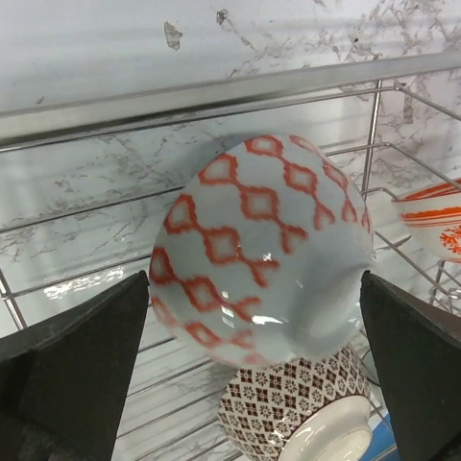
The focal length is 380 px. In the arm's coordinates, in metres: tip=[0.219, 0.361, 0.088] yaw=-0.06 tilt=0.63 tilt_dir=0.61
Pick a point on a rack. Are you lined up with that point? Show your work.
Rack: at (6, 133)
Going straight down, the gripper lands at: (252, 283)
Offset right in the picture ≈ -0.071 m
Offset up in the picture ≈ 0.054 m
Picture right, in the arm's axes = (cos(yaw), sin(yaw)) = (cos(-0.06), sin(-0.06)) = (0.998, -0.060)
Picture up, in the arm's axes = (-sin(yaw), cos(yaw)) = (0.060, 0.998)
Move = offset right × picture right + offset up × picture up = -0.071 × (0.998, -0.060) + 0.054 × (0.060, 0.998) = (-0.068, 0.058) m
New position = tip + move = (0.219, 0.361) + (-0.068, 0.058) = (0.151, 0.419) m
Length of the move = √((-0.068)² + 0.058²) = 0.089 m
Lined up (within 0.02 m)? 0.089 ≥ 0.02, so no
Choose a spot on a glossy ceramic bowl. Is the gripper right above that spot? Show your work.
Glossy ceramic bowl: at (262, 254)
Going straight down, the gripper lands at: (252, 283)
Offset right in the picture ≈ 0.001 m
Offset up in the picture ≈ 0.017 m
Picture right, in the arm's axes = (cos(yaw), sin(yaw)) = (cos(-0.06), sin(-0.06)) = (0.998, -0.060)
Picture up, in the arm's axes = (-sin(yaw), cos(yaw)) = (0.060, 0.998)
Move = offset right × picture right + offset up × picture up = 0.001 × (0.998, -0.060) + 0.017 × (0.060, 0.998) = (0.002, 0.017) m
New position = tip + move = (0.219, 0.361) + (0.002, 0.017) = (0.221, 0.378) m
Length of the move = √(0.002² + 0.017²) = 0.017 m
Lined up (within 0.02 m)? 0.017 < 0.02, so yes
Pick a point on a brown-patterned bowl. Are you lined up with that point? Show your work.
Brown-patterned bowl: at (301, 410)
Going straight down, the gripper lands at: (252, 283)
Offset right in the picture ≈ 0.036 m
Offset up in the picture ≈ -0.108 m
Picture right, in the arm's axes = (cos(yaw), sin(yaw)) = (cos(-0.06), sin(-0.06)) = (0.998, -0.060)
Picture up, in the arm's axes = (-sin(yaw), cos(yaw)) = (0.060, 0.998)
Move = offset right × picture right + offset up × picture up = 0.036 × (0.998, -0.060) + (-0.108) × (0.060, 0.998) = (0.029, -0.110) m
New position = tip + move = (0.219, 0.361) + (0.029, -0.110) = (0.248, 0.251) m
Length of the move = √(0.029² + (-0.110)²) = 0.114 m
Lined up (within 0.02 m)? 0.114 ≥ 0.02, so no
